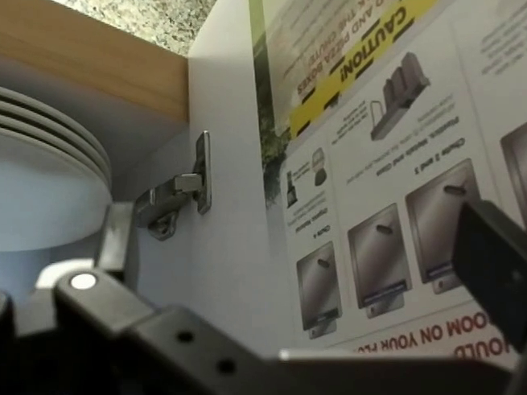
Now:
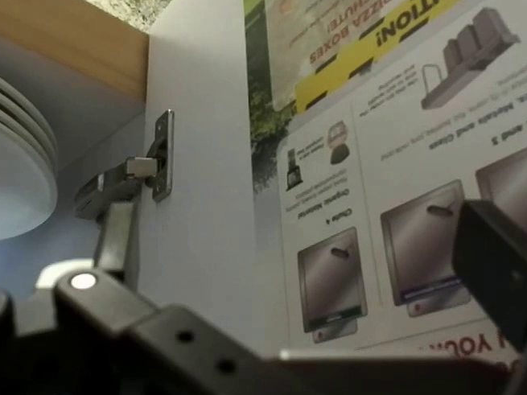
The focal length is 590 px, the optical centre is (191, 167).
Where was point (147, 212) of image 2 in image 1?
[193, 224]
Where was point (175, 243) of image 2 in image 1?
[224, 252]
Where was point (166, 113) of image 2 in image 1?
[203, 134]
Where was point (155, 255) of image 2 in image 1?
[206, 262]
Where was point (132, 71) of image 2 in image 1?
[174, 94]
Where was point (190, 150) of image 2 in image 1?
[232, 168]
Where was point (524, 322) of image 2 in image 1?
on the gripper
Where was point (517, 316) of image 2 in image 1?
on the gripper
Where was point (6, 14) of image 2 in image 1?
[63, 55]
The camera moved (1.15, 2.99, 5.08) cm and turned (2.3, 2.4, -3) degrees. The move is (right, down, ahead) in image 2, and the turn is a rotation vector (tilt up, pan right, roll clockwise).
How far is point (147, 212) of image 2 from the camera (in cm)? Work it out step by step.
Same point in image 1: (193, 224)
Lens distortion: small
Without the rotation = (193, 224) rotated by (-2.3, -2.4, 3) degrees = (165, 247)
Parallax in y = 247 - 212 = 35 px
Pixels from centre = 247 - 167 = 80 px
Depth = (focal length * move down - pixels from centre * move ahead) / parallax = (590 * 2.99 - 80 * 5.08) / 35 = (1764.1 - 406.4) / 35 = 1357.7 / 35 = 38.8 cm
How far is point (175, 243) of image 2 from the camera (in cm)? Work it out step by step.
Same point in image 1: (224, 252)
Lens distortion: small
Without the rotation = (224, 252) rotated by (-2.3, -2.4, 3) degrees = (194, 277)
Parallax in y = 277 - 243 = 34 px
Pixels from centre = 277 - 167 = 110 px
Depth = (focal length * move down - pixels from centre * move ahead) / parallax = (590 * 2.99 - 110 * 5.08) / 34 = (1764.1 - 558.8) / 34 = 1205.3 / 34 = 35.4 cm
